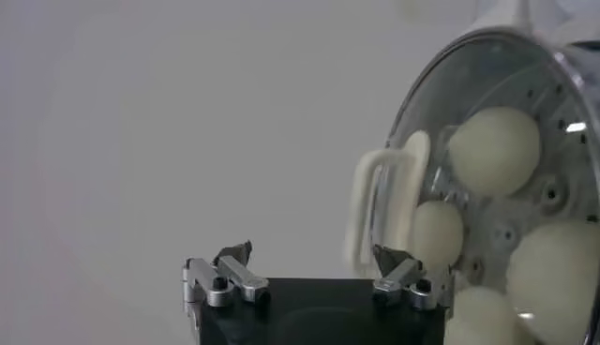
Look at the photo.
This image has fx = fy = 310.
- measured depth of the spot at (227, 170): 0.606 m
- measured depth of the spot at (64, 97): 0.589 m
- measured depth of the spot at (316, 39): 0.598 m
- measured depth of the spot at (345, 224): 0.616 m
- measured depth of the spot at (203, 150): 0.603 m
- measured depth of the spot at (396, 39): 0.602 m
